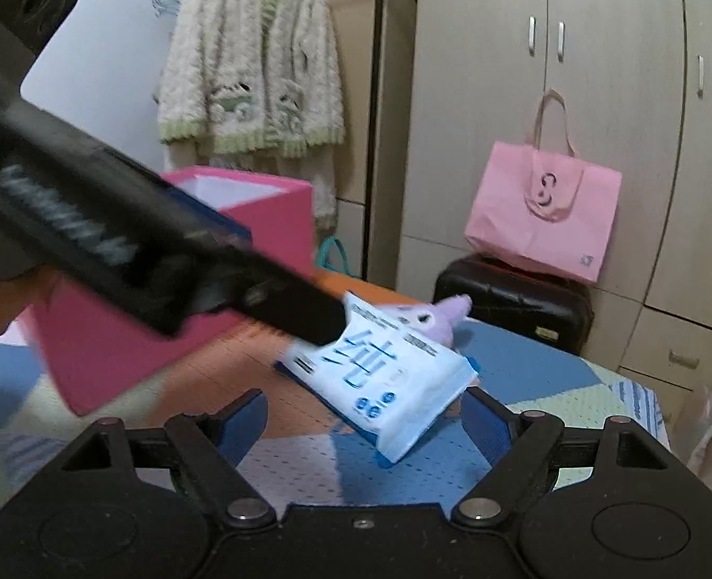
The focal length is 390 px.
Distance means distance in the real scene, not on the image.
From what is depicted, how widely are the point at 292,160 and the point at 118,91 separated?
77.8cm

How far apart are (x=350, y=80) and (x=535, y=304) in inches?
35.14

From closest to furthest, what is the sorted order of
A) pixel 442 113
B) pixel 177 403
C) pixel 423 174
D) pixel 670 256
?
pixel 177 403 < pixel 670 256 < pixel 442 113 < pixel 423 174

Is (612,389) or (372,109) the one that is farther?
(372,109)

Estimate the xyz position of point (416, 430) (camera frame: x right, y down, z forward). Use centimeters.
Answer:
(3.4, 8.0, 21.2)

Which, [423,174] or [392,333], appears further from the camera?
[423,174]

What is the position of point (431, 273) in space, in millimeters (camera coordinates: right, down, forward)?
(213, -47, 1100)

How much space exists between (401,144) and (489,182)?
20.08 inches

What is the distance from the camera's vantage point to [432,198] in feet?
3.36

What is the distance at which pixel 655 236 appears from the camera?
0.72 m

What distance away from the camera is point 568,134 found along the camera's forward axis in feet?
2.52

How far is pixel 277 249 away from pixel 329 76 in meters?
0.91

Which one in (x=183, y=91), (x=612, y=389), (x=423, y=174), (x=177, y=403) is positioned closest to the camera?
(x=177, y=403)

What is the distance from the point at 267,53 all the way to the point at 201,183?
0.70 metres

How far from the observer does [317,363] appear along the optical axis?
26.1 centimetres

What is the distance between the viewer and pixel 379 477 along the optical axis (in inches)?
8.00

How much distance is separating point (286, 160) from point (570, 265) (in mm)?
896

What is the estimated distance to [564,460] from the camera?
0.260ft

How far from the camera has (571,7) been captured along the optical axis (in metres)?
0.64

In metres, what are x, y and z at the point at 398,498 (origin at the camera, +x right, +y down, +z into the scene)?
(0.023, 0.112, 0.190)

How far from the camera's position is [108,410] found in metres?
0.23

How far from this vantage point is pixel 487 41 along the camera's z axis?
2.590 ft

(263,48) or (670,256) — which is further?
(263,48)
